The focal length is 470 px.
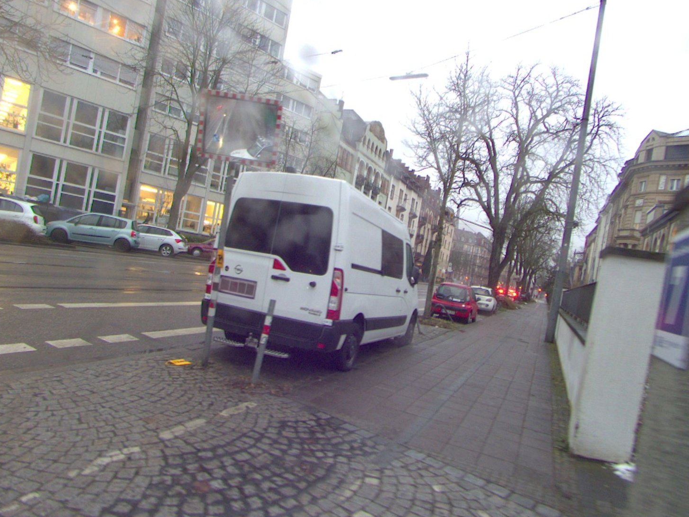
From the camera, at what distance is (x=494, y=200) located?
31783 mm

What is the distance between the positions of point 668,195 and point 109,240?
49961mm

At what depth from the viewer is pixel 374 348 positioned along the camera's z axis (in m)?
8.99

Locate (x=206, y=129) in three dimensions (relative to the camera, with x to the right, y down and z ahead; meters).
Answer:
(-1.51, -1.36, 5.09)

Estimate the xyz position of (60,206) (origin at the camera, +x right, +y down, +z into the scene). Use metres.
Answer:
(-17.55, -3.07, 28.48)

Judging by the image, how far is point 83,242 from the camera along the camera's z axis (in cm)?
2063

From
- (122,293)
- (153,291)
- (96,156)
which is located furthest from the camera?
(96,156)

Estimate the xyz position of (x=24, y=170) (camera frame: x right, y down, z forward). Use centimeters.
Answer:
(-1880, -495, 2707)

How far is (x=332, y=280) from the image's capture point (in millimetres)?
5750

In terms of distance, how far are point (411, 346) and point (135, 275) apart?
26.6 ft

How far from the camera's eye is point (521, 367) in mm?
9231

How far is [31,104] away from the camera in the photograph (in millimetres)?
26975

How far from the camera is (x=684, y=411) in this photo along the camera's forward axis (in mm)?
6554

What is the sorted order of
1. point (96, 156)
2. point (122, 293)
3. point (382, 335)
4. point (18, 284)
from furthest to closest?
point (96, 156)
point (122, 293)
point (18, 284)
point (382, 335)

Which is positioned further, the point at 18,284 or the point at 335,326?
the point at 18,284

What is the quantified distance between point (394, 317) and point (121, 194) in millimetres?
27741

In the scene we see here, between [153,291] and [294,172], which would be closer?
[294,172]

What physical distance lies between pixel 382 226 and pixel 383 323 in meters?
1.55

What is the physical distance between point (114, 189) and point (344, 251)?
30.4 meters

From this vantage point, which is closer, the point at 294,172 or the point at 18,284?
the point at 294,172

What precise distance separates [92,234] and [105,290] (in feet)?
42.1

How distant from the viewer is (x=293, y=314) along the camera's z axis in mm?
5834

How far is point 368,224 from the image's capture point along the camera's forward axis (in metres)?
6.65
